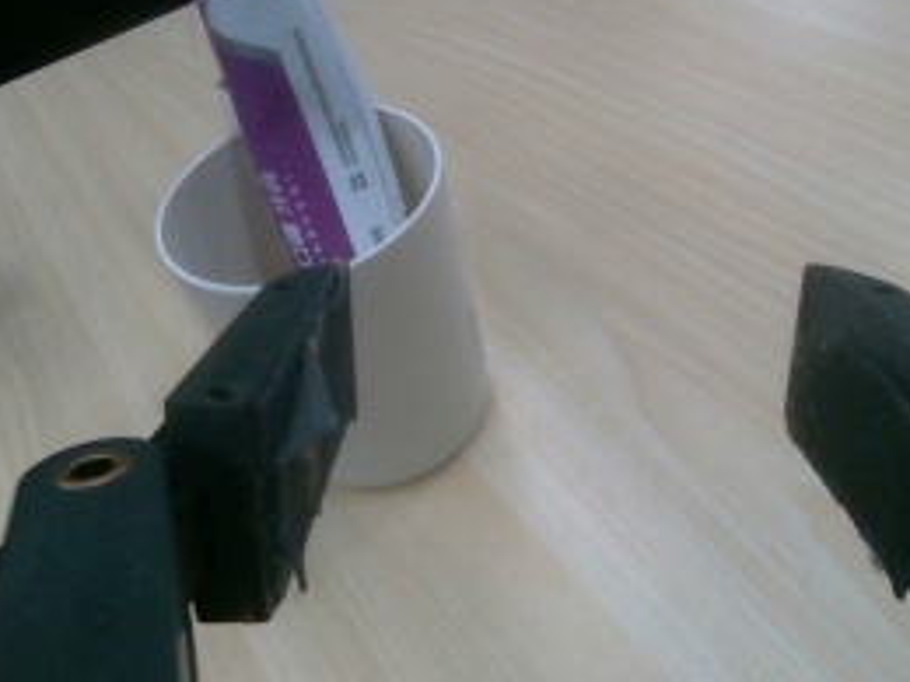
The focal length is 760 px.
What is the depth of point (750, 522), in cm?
21.3
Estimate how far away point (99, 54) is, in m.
0.509
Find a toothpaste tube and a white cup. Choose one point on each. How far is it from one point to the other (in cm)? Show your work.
Toothpaste tube: at (299, 99), depth ~ 20.1 cm
White cup: at (418, 347), depth ~ 20.1 cm
Difference in the image plane ~ 7.3 cm
Depth difference = 20.1 - 20.1 = 0.0 cm
Straight-line distance = sqrt(difference in the image plane**2 + depth difference**2) = sqrt(7.3**2 + 0.0**2) = 7.3 cm
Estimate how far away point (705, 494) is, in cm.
22.1
